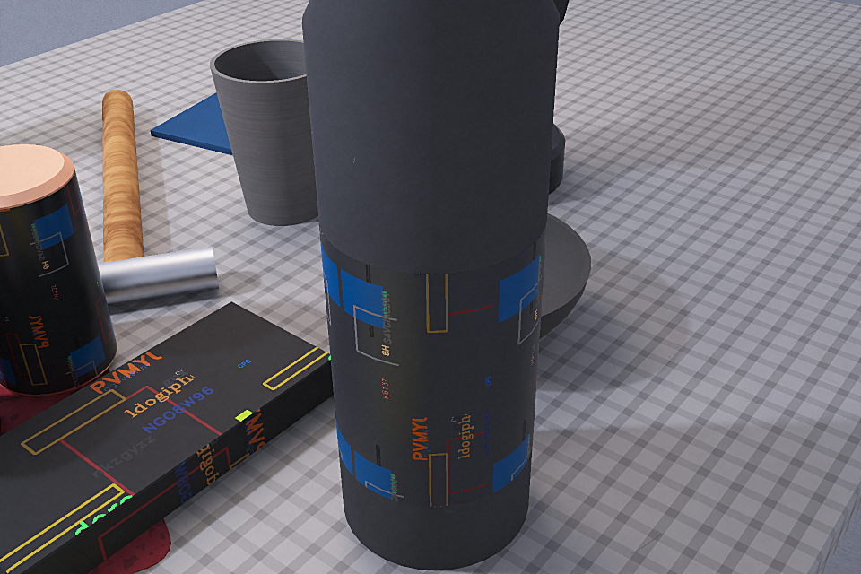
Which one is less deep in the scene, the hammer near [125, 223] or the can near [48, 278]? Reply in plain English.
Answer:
The nearer to the camera, of the hammer near [125, 223] and the can near [48, 278], is the can.
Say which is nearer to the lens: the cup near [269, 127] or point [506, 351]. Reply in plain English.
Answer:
Between point [506, 351] and the cup near [269, 127], the nearer to the camera turns out to be point [506, 351].
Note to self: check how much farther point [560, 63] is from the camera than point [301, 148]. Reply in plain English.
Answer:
Subtracting the depth of point [301, 148] from that of point [560, 63] gives 11.2in.
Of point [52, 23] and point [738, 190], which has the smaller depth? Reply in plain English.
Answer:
Point [52, 23] and point [738, 190] differ in depth, and the closer of them is point [738, 190].
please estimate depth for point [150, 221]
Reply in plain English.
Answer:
From where the picture was taken, point [150, 221] is about 26.9in away.
